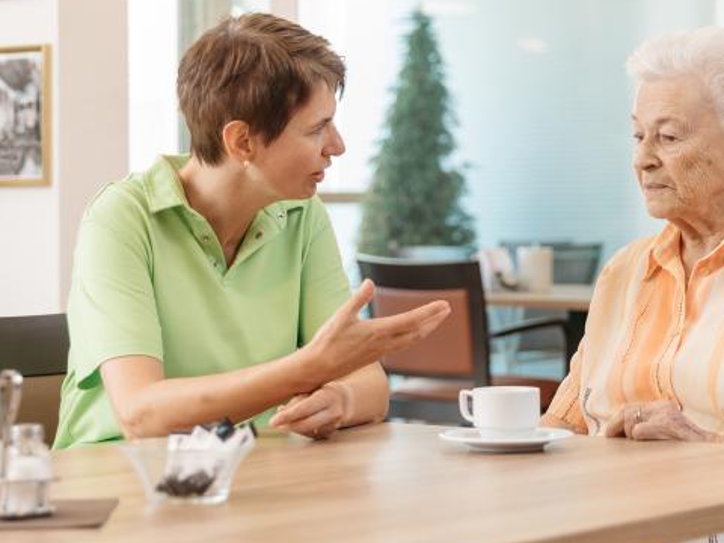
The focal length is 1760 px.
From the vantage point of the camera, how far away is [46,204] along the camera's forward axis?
457 centimetres

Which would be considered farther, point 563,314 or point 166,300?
point 563,314

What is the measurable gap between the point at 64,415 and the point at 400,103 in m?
5.08

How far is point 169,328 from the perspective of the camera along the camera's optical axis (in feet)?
7.67

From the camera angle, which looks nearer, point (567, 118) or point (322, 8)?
point (322, 8)

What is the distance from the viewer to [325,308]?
8.23 feet

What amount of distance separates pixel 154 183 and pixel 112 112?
227cm

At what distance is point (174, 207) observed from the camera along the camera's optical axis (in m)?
2.37

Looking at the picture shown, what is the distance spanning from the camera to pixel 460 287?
16.5ft

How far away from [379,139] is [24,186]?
8.88ft

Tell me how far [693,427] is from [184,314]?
27.1 inches

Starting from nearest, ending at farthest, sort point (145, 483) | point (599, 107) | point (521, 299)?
point (145, 483) < point (521, 299) < point (599, 107)

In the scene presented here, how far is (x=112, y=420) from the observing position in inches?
90.4

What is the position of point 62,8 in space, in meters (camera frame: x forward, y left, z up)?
(4.52, 0.76, 0.67)

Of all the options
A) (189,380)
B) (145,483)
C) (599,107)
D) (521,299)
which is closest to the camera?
(145,483)

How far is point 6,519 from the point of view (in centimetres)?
150

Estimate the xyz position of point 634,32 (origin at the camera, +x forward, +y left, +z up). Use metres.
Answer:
(7.65, -1.19, 1.04)

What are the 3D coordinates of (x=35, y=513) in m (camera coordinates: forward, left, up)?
(1.50, 0.28, -0.21)

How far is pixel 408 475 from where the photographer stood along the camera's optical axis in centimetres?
179

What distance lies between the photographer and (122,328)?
222 cm

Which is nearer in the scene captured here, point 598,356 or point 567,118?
point 598,356

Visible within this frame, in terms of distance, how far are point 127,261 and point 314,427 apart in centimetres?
35

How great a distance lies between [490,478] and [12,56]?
3.14 m
